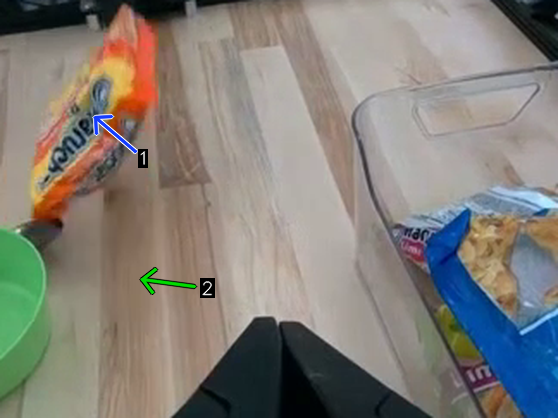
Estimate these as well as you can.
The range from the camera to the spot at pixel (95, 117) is 33.3 cm.
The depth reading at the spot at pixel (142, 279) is 36.4 cm.
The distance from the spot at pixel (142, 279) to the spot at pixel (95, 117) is 10.8 cm.
